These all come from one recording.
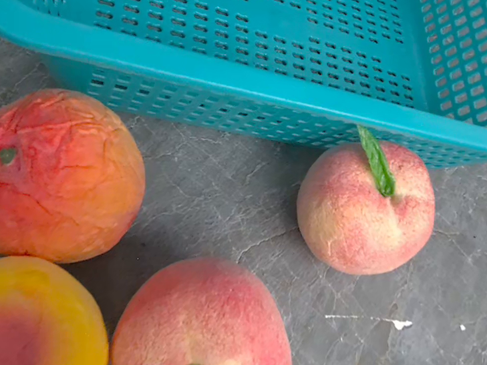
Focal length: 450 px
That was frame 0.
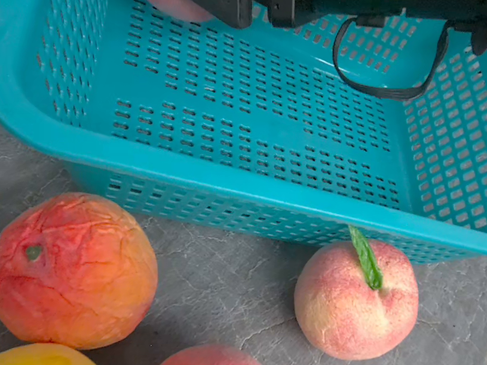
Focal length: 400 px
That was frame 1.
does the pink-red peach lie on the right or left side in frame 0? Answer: right
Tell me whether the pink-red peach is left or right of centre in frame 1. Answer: right
